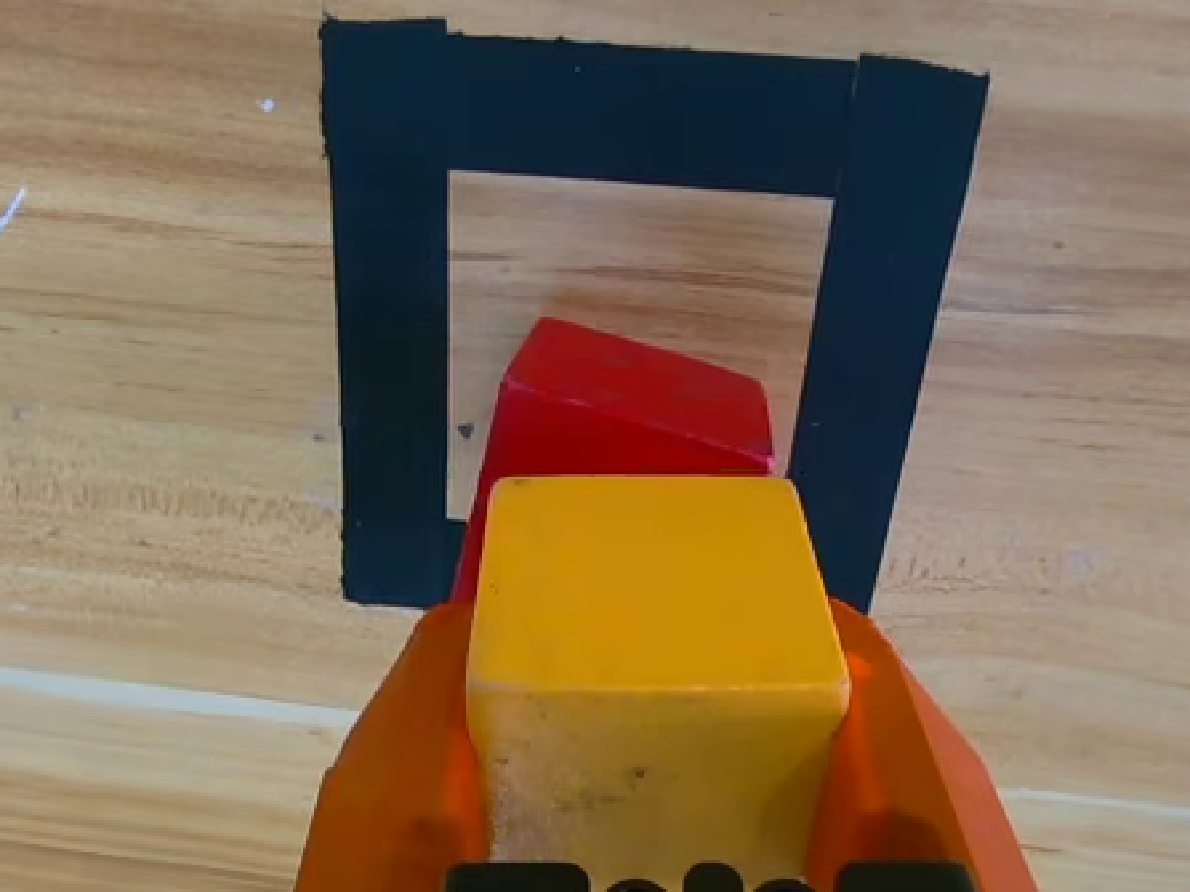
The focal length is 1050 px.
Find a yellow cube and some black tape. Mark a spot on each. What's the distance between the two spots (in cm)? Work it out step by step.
Yellow cube: pixel (656, 696), depth ≈ 11.4 cm
Black tape: pixel (424, 102), depth ≈ 16.5 cm
Difference in the image plane ≈ 9.5 cm
Depth difference = 16.5 − 11.4 = 5.1 cm
Total distance = √(difference in the image plane² + depth difference²) = √(9.5² + 5.1²) = 10.8 cm
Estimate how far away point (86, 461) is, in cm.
20.0
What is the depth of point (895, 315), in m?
0.173
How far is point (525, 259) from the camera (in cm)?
17.5
